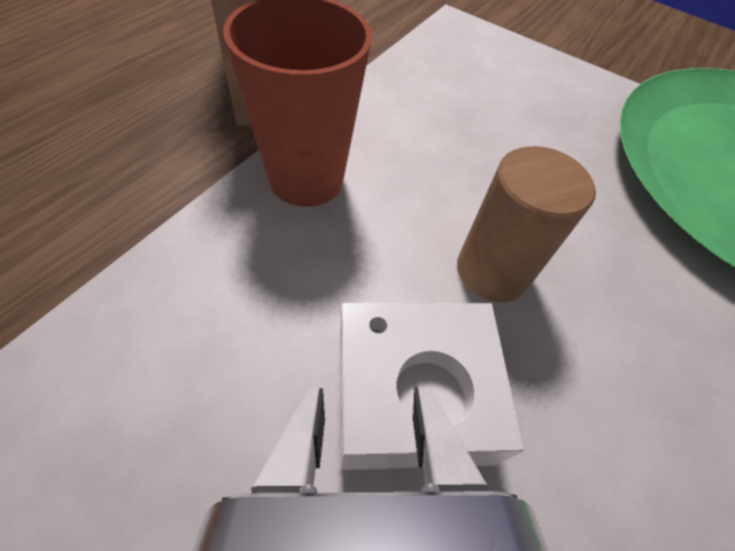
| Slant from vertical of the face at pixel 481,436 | 90° |
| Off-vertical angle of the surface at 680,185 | 90° |
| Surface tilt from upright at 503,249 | 0° |
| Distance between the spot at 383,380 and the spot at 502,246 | 9.4 centimeters |
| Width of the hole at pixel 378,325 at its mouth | 0.9 centimeters |
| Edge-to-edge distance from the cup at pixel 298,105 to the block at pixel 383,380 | 9.2 centimeters |
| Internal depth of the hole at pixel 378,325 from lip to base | 1.5 centimeters |
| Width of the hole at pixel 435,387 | 3.6 centimeters |
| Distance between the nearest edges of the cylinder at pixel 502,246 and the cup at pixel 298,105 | 8.4 centimeters |
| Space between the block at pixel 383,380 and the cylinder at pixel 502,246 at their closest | 2.5 centimeters |
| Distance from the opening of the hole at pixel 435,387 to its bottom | 1.6 centimeters |
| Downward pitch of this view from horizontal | 57° |
